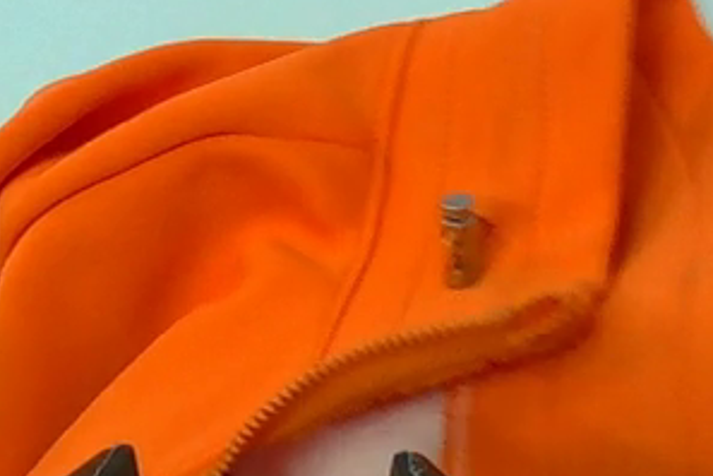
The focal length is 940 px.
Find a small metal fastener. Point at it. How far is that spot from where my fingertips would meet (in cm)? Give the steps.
Where the fingertips would meet: at (262, 473), depth ≈ 14.9 cm
Small metal fastener: at (459, 236), depth ≈ 22.6 cm
Forward = object depth - fingertip depth = 22.6 - 14.9 = 7.7 cm
Right of the fingertips ≈ 4.4 cm
Down from the fingertips ≈ -4.8 cm
Total distance = sqrt(forward^2 + right^2 + down^2) = sqrt(7.7^2 + 4.4^2 + (-4.8)^2) = 10.1 cm
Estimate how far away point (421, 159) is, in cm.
25.0
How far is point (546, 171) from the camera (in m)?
0.234
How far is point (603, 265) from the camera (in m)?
0.213
